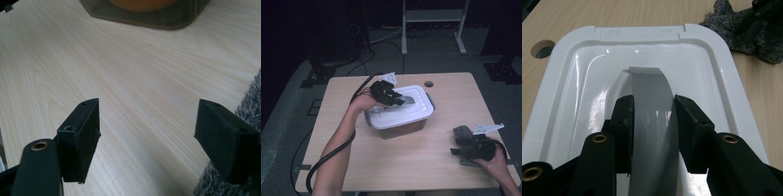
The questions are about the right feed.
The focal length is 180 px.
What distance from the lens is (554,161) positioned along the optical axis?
0.352 feet

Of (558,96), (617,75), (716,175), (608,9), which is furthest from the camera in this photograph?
(608,9)

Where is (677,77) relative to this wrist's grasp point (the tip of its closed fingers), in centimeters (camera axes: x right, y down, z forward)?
(2.1, -2.5, 3.8)

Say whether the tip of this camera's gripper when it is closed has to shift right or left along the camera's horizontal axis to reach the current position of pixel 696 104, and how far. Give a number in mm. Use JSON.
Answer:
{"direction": "right", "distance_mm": 22}

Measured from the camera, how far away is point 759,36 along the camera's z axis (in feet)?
1.062

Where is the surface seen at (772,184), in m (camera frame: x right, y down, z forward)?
(0.032, 0.023, 0.050)

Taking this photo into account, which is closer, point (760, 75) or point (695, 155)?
point (695, 155)

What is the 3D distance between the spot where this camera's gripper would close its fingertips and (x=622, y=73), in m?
0.058

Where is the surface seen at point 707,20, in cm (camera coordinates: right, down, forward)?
(9.3, -13.2, 31.0)

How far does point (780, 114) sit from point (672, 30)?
0.755ft

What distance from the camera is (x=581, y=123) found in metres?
0.130

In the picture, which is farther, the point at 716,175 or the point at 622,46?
the point at 622,46

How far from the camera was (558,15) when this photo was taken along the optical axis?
14.98 inches

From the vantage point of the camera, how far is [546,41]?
1.127 feet

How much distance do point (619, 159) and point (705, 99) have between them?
88 mm

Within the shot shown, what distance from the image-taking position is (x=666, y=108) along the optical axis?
0.092 m

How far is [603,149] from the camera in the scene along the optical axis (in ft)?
0.199

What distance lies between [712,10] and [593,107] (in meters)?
0.377

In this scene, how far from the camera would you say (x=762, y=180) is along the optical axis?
51 millimetres

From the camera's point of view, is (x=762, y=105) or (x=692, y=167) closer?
(x=692, y=167)

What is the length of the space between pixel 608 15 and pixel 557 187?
15.50 inches

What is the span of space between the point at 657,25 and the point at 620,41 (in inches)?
9.09

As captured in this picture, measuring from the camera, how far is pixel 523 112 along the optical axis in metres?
0.268

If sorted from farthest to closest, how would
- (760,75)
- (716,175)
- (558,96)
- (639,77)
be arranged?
(760,75)
(558,96)
(639,77)
(716,175)

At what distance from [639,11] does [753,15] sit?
22.2cm

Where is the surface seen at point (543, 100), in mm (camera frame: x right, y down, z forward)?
(-83, 2, 128)

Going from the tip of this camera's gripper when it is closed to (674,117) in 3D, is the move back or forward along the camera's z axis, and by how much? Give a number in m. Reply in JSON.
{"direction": "back", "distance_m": 0.022}
